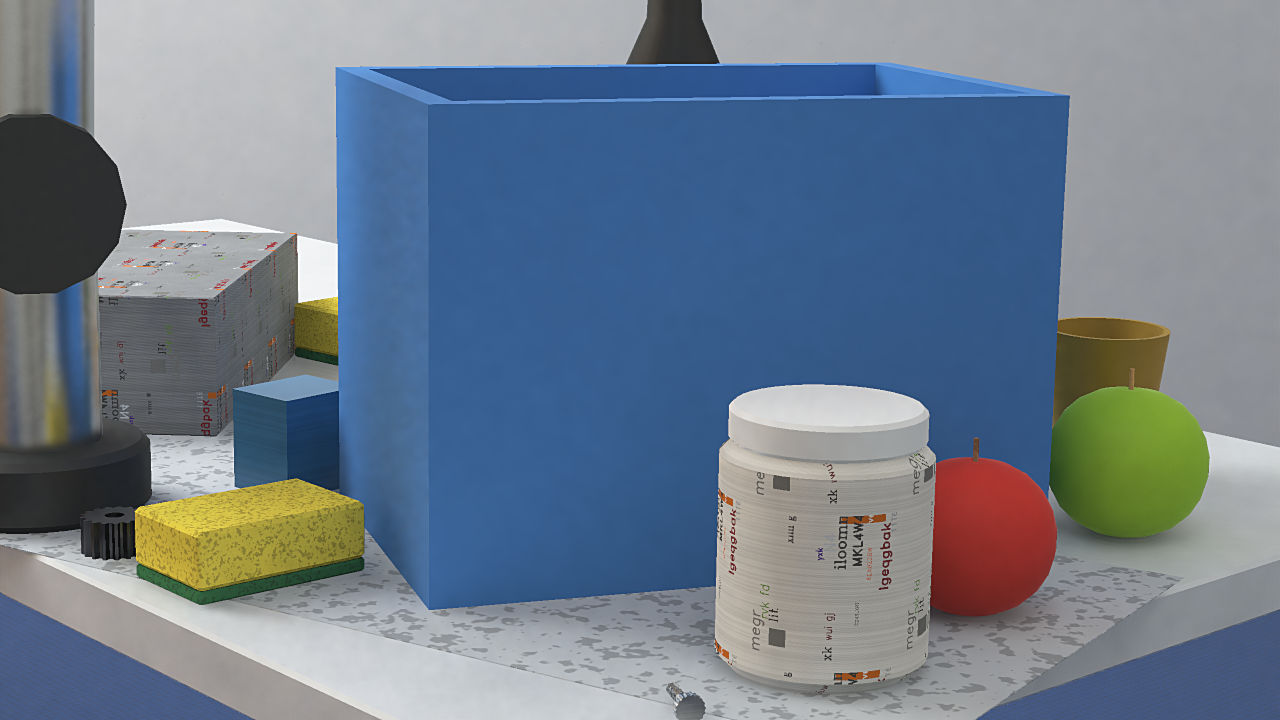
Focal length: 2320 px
Compare the block at pixel (287,432) with the bolt at pixel (686,703): which one is closer to the camera?
bolt
i need the depth for the point at (43,130)
Give it in millimeters.
1086
Please tell me the depth of the sponge at pixel (249,540) as seen from the camera. Give it in millimeters.
1020
How much greater is the camera distance to the point at (910,245) than to the jar at pixel (825,538) in millimeters?
154
How much is the distance from the jar at pixel (825,538) to the block at pixel (287,432) in millimeters?
378
How far apart, point to point, are the bolt at pixel (686,703) and the sponge at pixel (249,540) in millimeters?
245
Estimate the distance from the camera to the point at (333,418). Give it in millimeters.
1197
